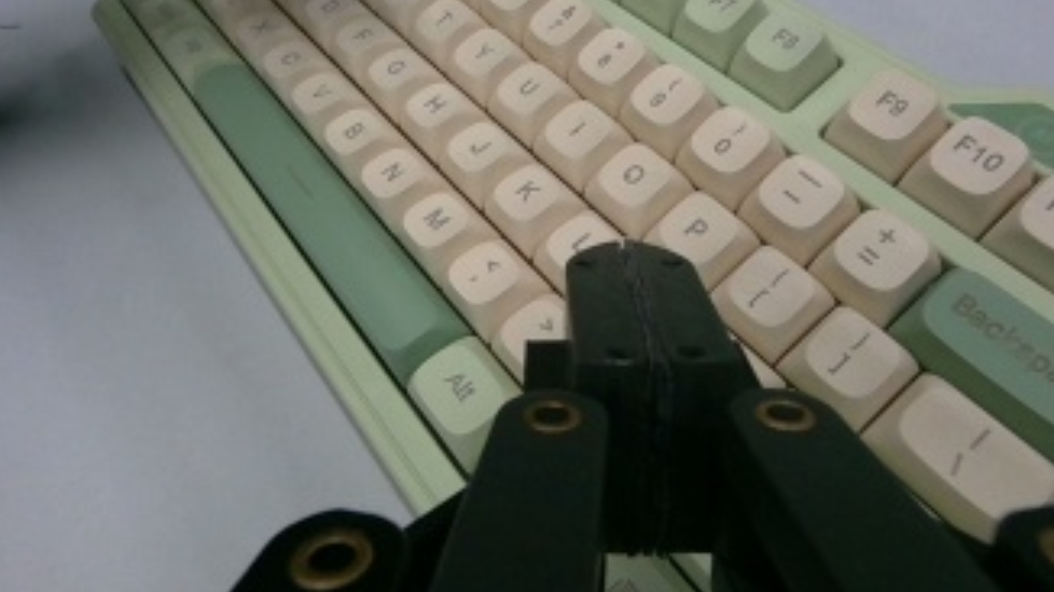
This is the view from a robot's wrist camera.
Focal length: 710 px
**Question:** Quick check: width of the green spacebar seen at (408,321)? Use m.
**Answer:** 0.016 m

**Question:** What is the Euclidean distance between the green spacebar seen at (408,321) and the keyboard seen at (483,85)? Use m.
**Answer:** 0.065 m

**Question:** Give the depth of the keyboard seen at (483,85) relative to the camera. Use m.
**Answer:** 0.176 m

